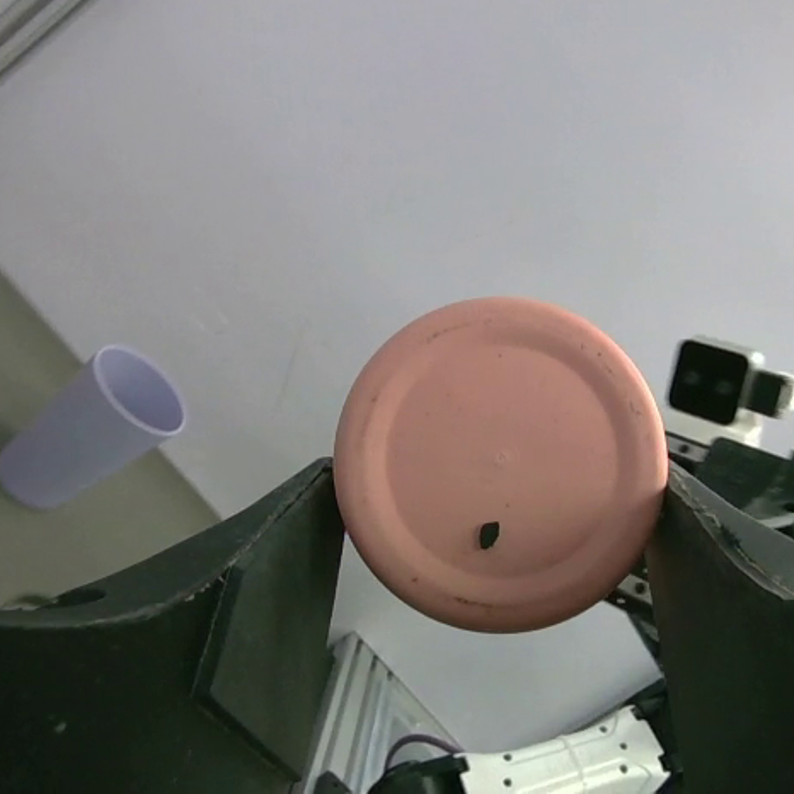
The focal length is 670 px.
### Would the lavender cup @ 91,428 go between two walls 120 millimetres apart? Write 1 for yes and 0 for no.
1

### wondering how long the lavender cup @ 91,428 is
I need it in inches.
5.7

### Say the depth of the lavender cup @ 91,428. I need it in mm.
496

